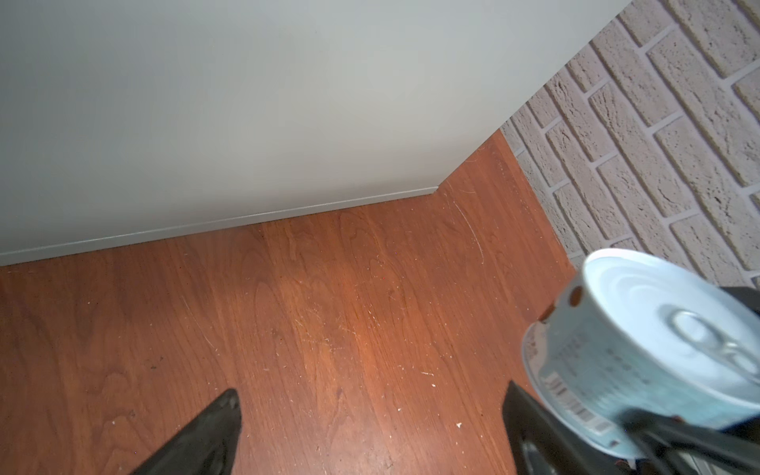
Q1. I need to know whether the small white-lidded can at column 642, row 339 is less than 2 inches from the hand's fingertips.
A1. Nope.

